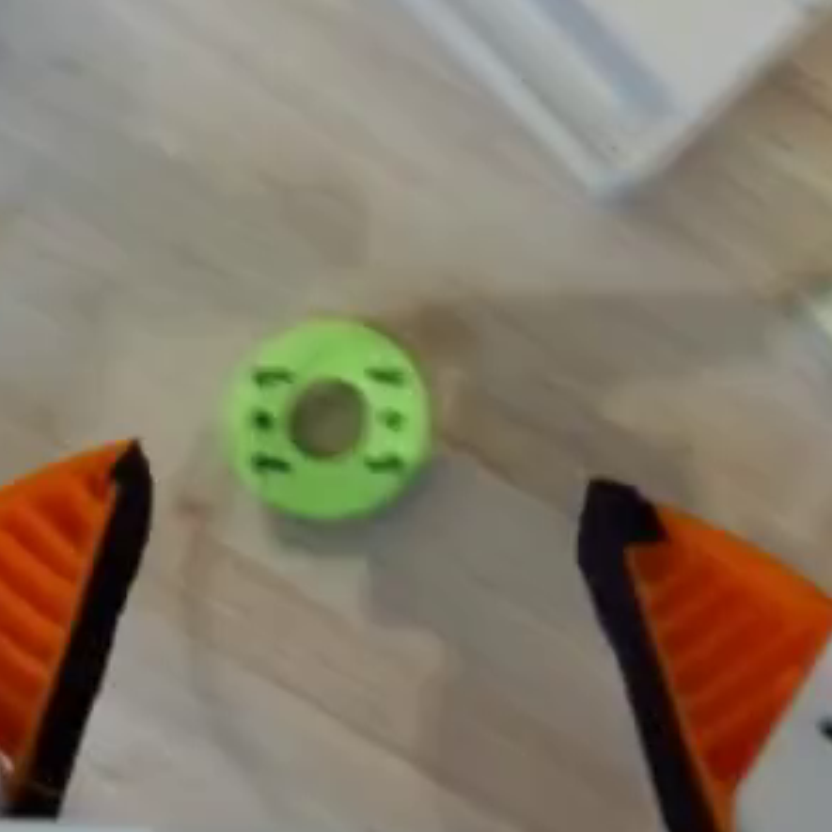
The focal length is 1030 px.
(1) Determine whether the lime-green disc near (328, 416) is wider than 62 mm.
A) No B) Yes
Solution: B
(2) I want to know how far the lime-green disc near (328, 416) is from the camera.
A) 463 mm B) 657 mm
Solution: A
